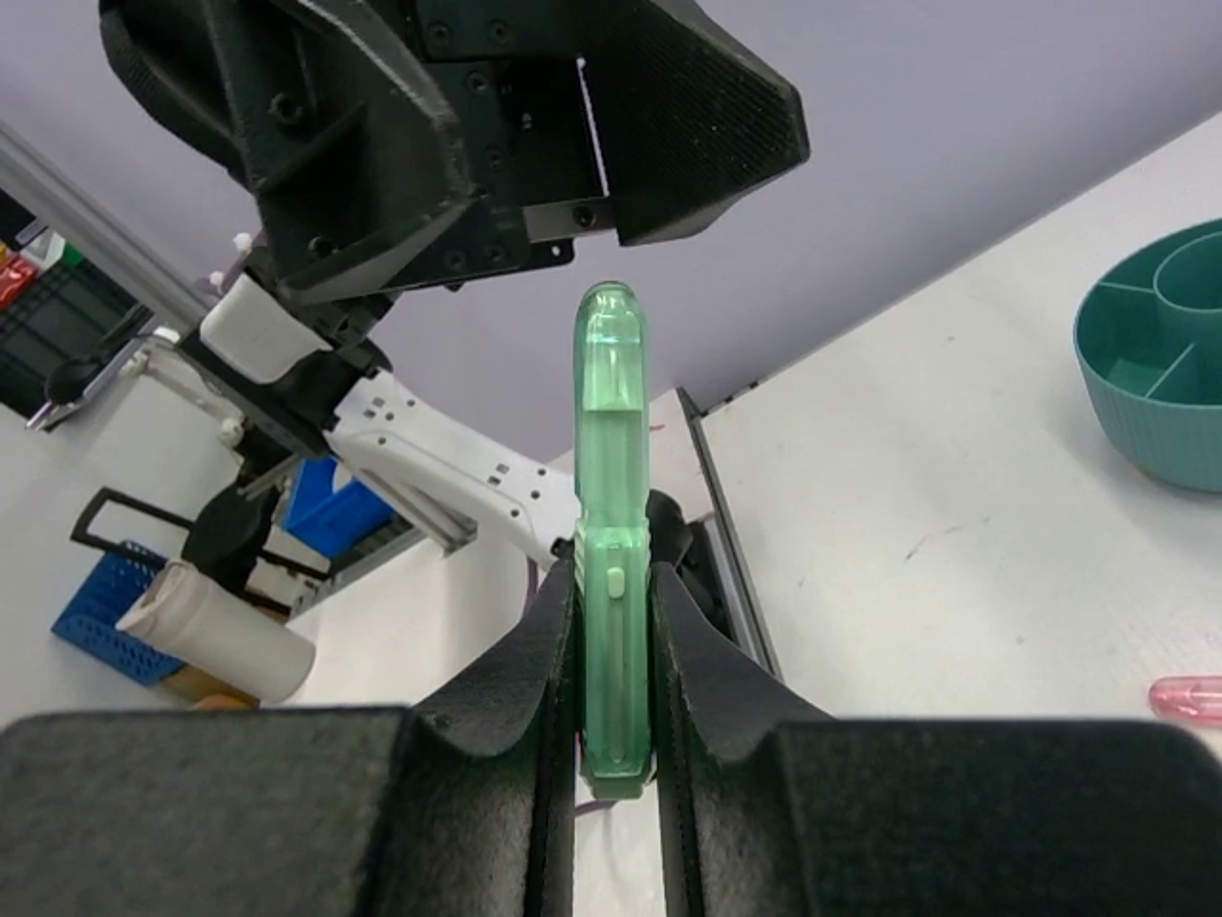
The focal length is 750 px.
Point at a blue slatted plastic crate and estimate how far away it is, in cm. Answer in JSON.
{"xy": [329, 520], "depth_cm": 107.9}
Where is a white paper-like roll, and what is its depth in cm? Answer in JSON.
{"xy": [188, 619], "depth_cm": 76.0}
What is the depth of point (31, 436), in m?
2.290
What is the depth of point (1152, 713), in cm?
38.4
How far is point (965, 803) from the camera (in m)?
0.031
